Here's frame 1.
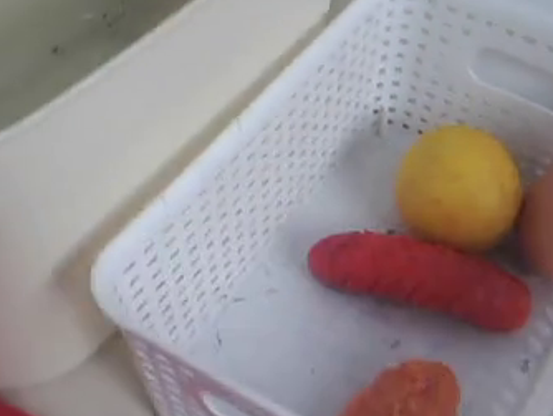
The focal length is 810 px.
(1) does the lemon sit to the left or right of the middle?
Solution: Right.
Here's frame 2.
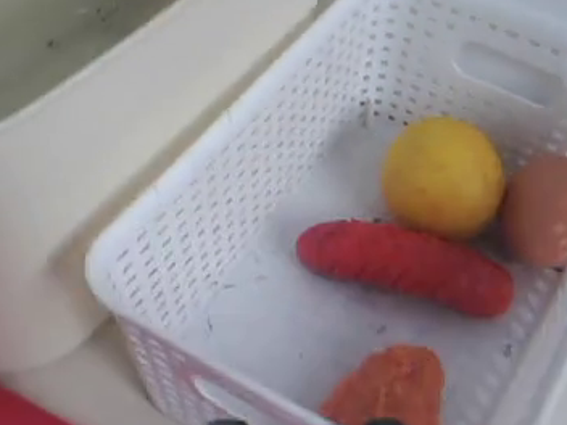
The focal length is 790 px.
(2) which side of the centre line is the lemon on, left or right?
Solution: Right.
